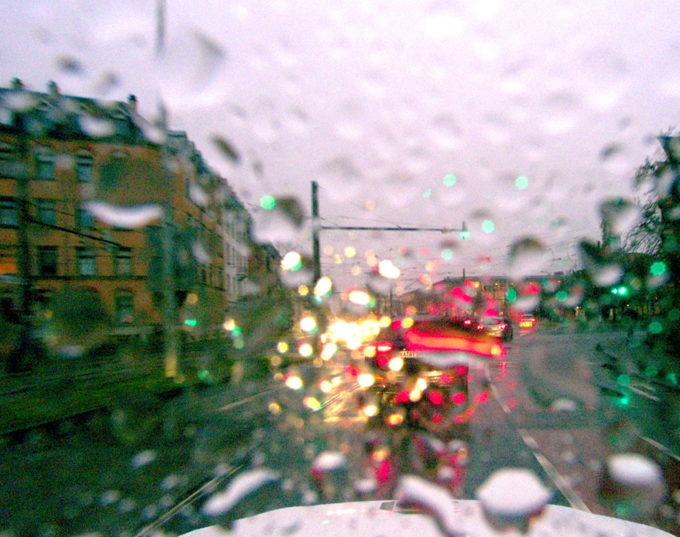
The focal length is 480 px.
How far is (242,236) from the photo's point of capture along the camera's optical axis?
68.4 metres

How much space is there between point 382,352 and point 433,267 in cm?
159

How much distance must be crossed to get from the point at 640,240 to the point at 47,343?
39.1 meters

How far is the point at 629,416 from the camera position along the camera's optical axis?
6378 mm

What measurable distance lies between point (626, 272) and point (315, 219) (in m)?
15.4

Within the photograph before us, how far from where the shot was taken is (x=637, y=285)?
18.9m

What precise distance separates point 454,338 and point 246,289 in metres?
64.3

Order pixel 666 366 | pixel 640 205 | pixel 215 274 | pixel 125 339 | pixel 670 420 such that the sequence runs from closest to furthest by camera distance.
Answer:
pixel 670 420
pixel 666 366
pixel 640 205
pixel 125 339
pixel 215 274

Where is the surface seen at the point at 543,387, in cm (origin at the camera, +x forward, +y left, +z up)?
(967, -442, -252)

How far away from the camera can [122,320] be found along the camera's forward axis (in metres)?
38.5

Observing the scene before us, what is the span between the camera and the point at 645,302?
18662 mm

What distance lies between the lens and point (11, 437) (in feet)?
22.2

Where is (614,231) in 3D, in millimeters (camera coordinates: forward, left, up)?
(23355, -14337, 1942)

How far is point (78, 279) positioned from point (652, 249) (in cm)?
3761

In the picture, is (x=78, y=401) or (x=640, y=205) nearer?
(x=78, y=401)

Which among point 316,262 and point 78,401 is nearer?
point 78,401

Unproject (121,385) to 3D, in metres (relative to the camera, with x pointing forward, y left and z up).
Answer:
(10.15, 4.24, -2.34)

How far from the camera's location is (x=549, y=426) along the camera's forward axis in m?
6.01

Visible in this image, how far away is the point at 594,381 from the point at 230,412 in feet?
26.1

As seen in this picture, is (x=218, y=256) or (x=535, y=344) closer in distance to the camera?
(x=535, y=344)

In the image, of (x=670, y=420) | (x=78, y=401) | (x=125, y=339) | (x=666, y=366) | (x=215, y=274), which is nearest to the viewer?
(x=670, y=420)

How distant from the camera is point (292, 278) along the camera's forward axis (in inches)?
2234

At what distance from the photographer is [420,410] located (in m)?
7.35
